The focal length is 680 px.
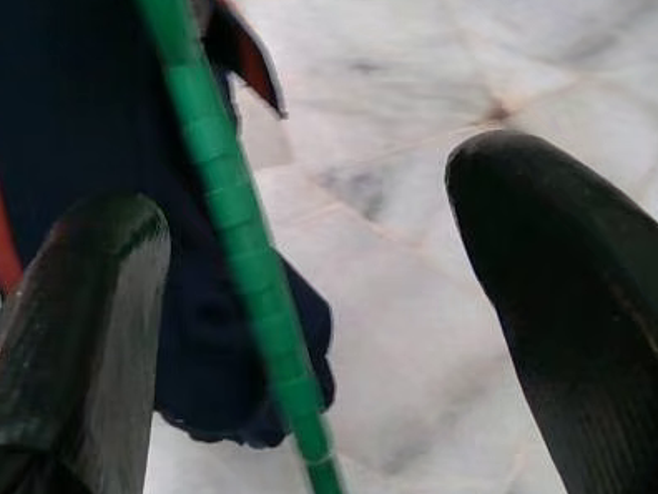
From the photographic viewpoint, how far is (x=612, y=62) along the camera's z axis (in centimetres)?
103.2

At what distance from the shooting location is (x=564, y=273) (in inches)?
2.92

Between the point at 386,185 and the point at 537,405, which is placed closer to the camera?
the point at 537,405

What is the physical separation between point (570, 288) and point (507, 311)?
1.5 centimetres

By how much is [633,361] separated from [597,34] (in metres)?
1.108

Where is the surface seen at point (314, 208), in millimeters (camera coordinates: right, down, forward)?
(-23, -53, 939)

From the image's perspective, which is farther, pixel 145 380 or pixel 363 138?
pixel 363 138

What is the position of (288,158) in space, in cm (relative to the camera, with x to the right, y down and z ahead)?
(-6.2, -12.7, 97.4)

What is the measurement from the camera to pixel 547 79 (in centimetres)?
102.2

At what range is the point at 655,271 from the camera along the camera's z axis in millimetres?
68

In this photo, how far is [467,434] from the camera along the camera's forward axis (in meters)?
0.806

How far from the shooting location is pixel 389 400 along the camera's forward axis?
82.4cm

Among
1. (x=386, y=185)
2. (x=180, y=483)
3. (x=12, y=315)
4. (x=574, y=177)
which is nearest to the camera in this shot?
(x=12, y=315)

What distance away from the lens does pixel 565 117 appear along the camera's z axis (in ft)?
3.260

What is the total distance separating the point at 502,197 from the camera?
8.8cm

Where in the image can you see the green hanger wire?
[228, 203]

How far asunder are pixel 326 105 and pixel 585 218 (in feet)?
3.151

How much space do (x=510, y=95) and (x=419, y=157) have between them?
170 millimetres
